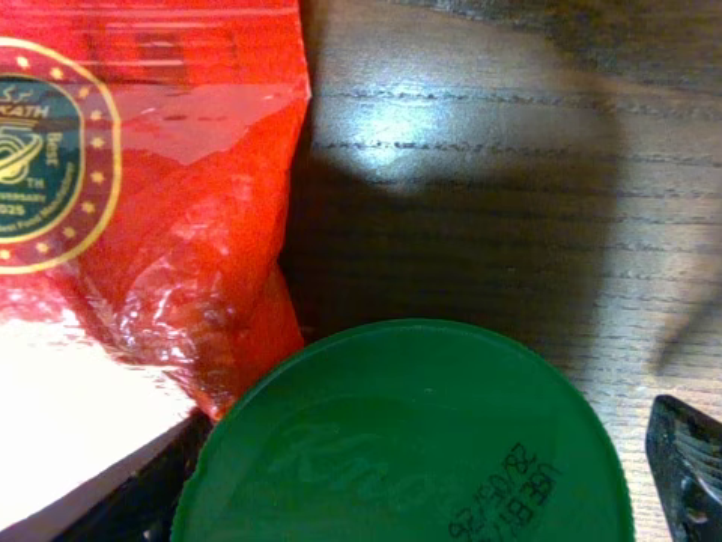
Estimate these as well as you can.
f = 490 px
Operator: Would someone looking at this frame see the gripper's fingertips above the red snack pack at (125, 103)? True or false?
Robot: false
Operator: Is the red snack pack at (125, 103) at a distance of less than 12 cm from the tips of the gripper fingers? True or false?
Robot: true
